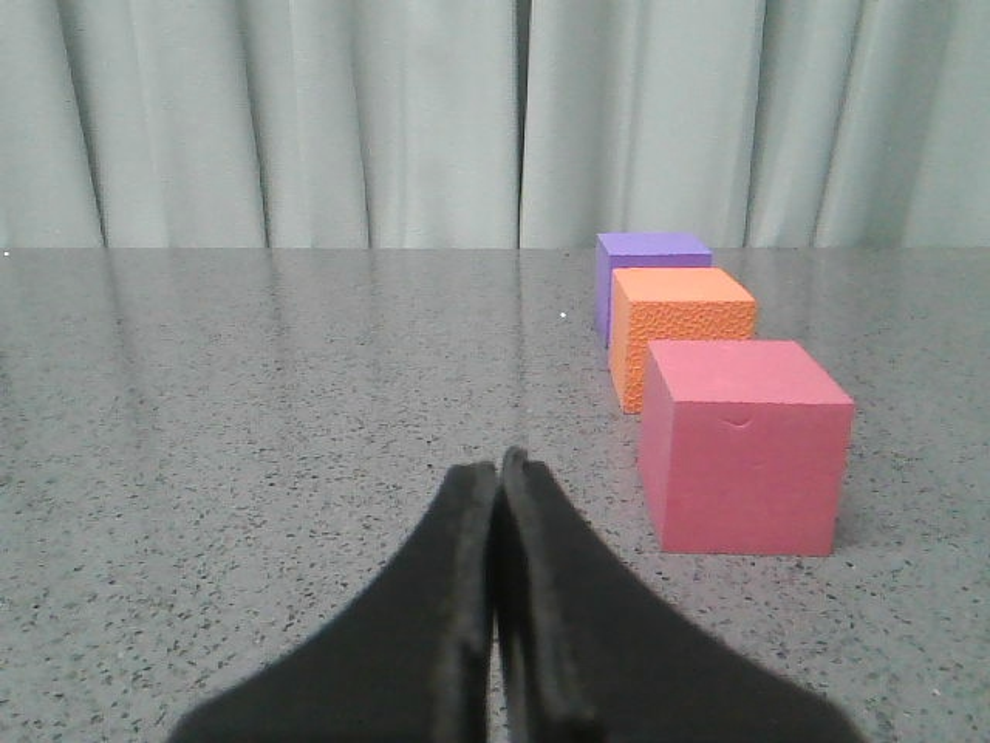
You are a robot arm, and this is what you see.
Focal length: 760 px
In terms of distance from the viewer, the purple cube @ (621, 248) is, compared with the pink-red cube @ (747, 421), farther.
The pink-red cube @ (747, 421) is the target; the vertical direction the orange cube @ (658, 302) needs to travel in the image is down.
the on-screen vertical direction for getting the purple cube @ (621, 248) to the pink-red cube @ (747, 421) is down
